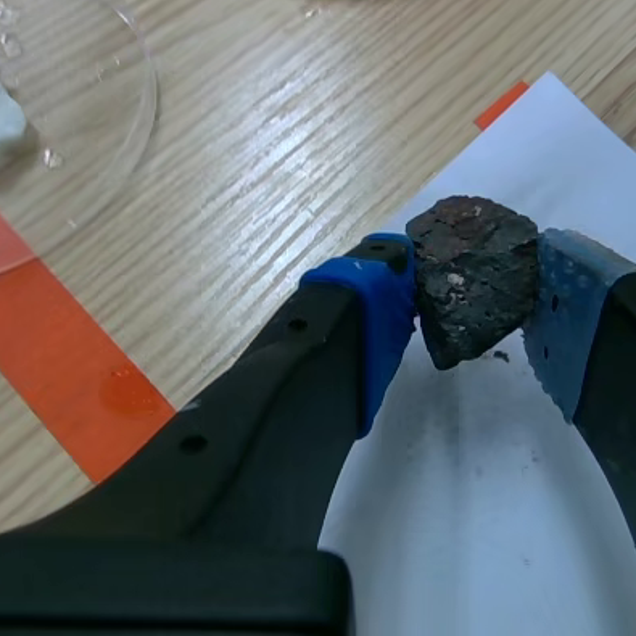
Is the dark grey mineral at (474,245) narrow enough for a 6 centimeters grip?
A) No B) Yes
B)
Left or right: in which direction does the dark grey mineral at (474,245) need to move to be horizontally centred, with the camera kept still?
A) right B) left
B)
